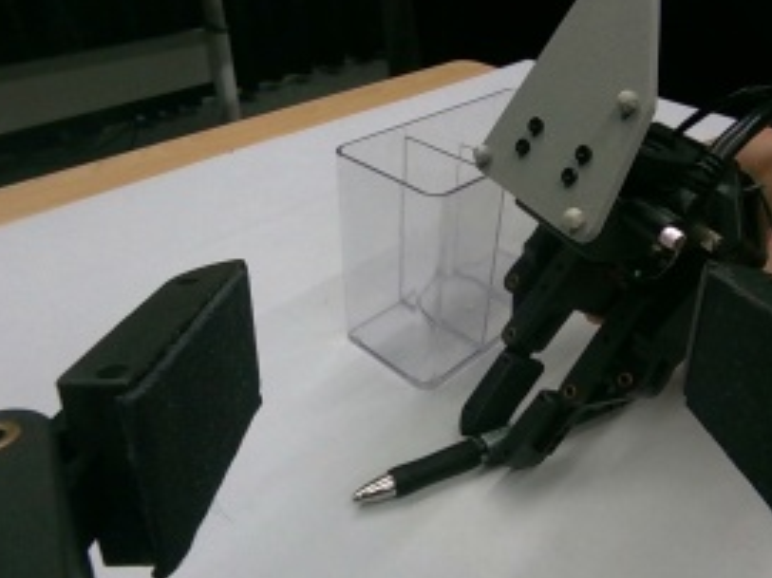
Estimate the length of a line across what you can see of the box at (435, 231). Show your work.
Actual size ≈ 12.8 cm
Edges: (430, 115), (443, 383)
Size in pixels = √((443 − 430)² + (383 − 115)²) = 268 px
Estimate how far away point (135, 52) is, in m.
1.634
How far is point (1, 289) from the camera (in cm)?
34.4
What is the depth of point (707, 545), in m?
0.234
